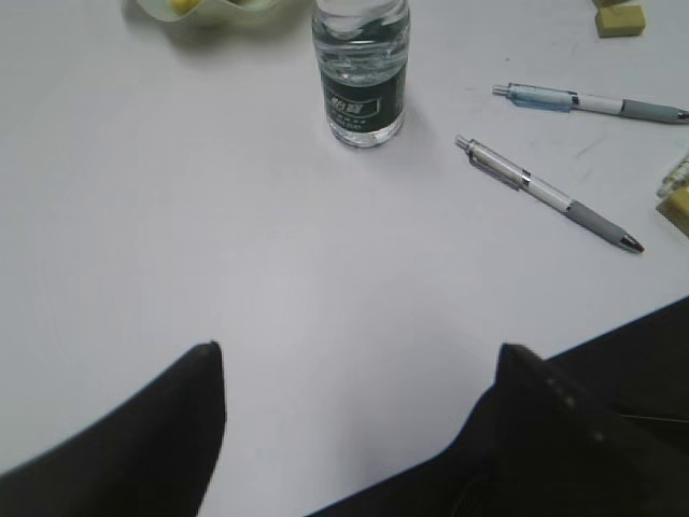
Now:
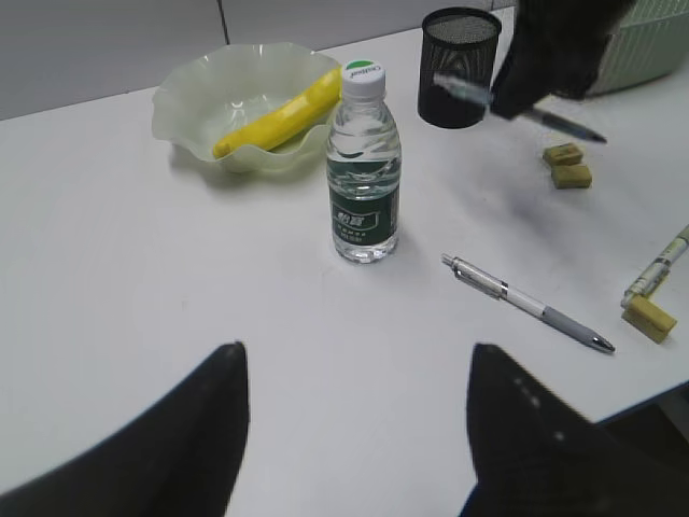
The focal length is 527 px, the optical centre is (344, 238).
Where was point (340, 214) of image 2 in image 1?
[334, 100]
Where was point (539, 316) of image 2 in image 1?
[564, 211]
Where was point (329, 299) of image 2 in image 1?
[326, 196]
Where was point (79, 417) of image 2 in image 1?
[69, 338]
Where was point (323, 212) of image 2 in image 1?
[313, 83]
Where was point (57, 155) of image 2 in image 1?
out of view
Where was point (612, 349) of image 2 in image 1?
[641, 249]
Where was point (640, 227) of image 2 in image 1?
out of view
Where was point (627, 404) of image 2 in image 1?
[648, 311]
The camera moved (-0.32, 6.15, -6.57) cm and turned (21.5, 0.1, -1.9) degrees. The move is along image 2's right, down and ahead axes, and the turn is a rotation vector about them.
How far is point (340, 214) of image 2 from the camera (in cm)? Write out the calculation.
Same point in image 1: (334, 100)
Lens distortion: small
Without the rotation = (334, 100) rotated by (-21.5, -0.1, 1.9) degrees = (335, 301)
Parallax in y = 301 - 214 = 87 px
Pixels from centre = 301 - 238 = 63 px
Depth = (focal length * move down - pixels from centre * move ahead) / parallax = (527 * 6.15 - 63 * (-6.57)) / 87 = (3241.05 - (-413.91)) / 87 = 3654.96 / 87 = 42.0 cm
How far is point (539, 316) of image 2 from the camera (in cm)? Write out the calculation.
Same point in image 1: (564, 211)
Lens distortion: small
Without the rotation = (564, 211) rotated by (-21.5, -0.1, 1.9) degrees = (573, 423)
Parallax in y = 423 - 316 = 107 px
Pixels from centre = 423 - 238 = 185 px
Depth = (focal length * move down - pixels from centre * move ahead) / parallax = (527 * 6.15 - 185 * (-6.57)) / 107 = (3241.05 - (-1215.45)) / 107 = 4456.5 / 107 = 41.6 cm
